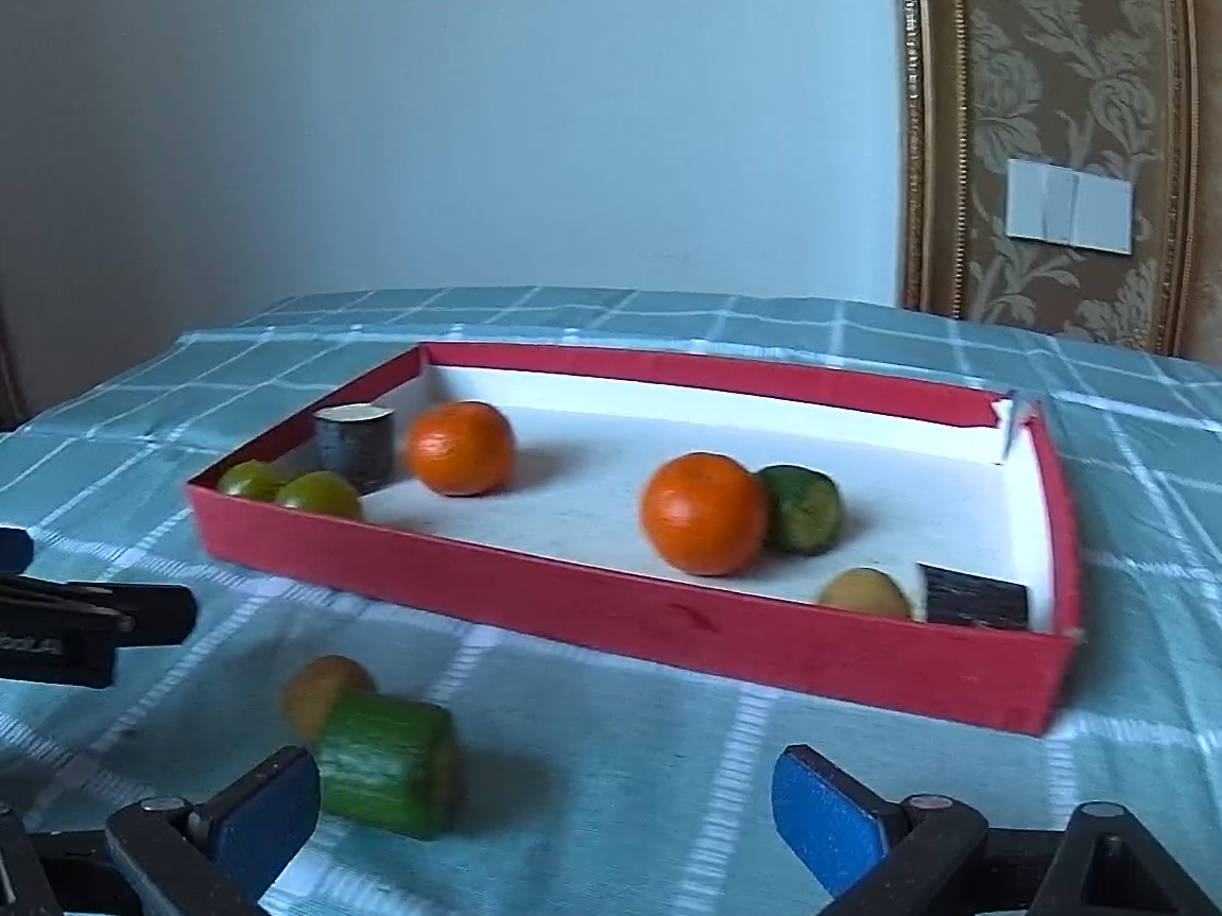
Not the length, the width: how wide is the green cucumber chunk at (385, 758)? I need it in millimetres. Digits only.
36

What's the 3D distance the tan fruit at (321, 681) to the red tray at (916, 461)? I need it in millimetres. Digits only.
278

